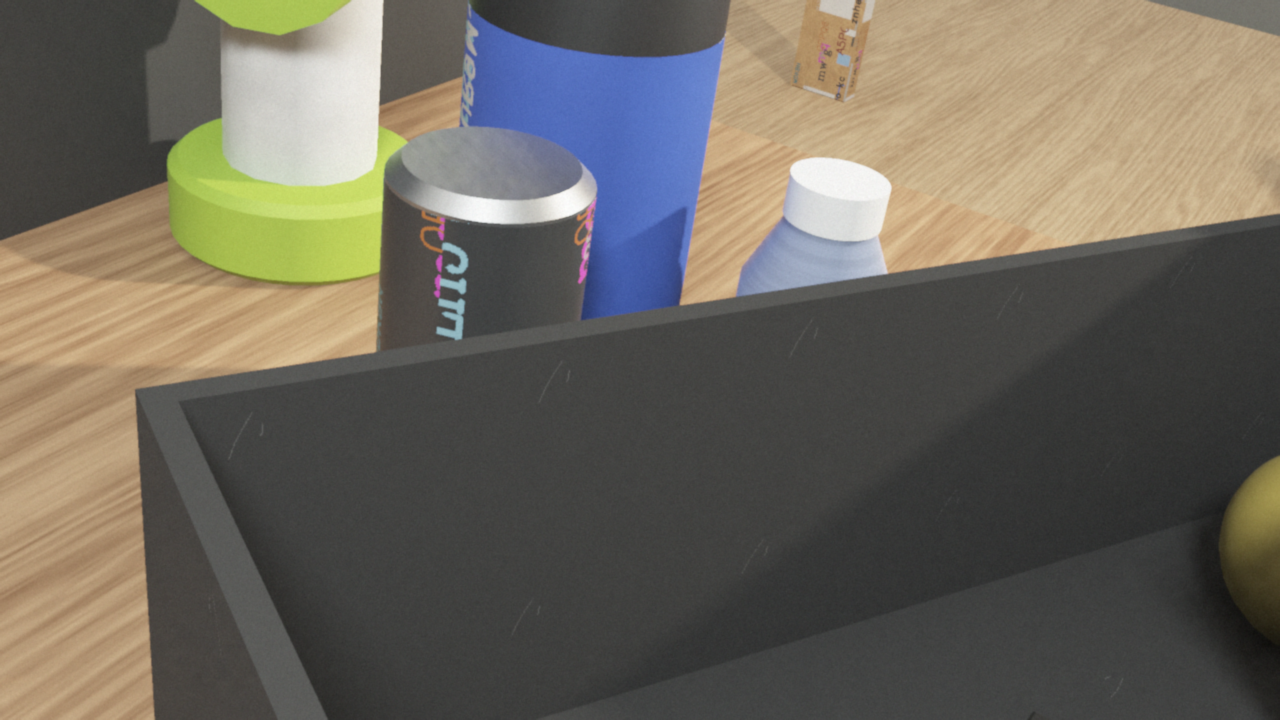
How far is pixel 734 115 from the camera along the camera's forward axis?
10.428 ft

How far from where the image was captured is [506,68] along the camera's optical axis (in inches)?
15.30

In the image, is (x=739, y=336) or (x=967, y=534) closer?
(x=739, y=336)

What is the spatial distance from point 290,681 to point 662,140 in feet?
0.748

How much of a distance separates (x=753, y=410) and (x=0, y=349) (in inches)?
11.31

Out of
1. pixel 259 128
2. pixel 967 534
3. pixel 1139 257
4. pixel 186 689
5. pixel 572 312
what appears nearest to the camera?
pixel 186 689

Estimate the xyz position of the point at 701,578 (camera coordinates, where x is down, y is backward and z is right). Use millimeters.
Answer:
(58, -370, 16)

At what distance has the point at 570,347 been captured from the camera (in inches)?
12.07

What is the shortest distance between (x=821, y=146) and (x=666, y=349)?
2.830 metres

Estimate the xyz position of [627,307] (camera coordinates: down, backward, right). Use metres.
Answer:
(-0.016, -0.424, -0.004)

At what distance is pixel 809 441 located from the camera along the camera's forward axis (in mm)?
363

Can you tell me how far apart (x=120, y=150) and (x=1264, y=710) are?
0.478 metres

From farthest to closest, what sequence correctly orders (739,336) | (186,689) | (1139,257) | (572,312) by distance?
(1139,257) > (572,312) > (739,336) > (186,689)

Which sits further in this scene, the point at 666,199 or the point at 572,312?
the point at 666,199

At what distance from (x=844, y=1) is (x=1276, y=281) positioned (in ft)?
9.659

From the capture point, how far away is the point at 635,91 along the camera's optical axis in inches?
15.18

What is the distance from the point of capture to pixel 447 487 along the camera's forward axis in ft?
1.017

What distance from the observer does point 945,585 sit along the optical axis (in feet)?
1.414

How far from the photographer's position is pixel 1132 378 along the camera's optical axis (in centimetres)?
42.3

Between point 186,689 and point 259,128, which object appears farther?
point 259,128

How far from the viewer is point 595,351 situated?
0.311 m

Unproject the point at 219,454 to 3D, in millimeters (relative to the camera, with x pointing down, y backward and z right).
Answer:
(19, -276, -83)

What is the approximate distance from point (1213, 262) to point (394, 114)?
43.5cm
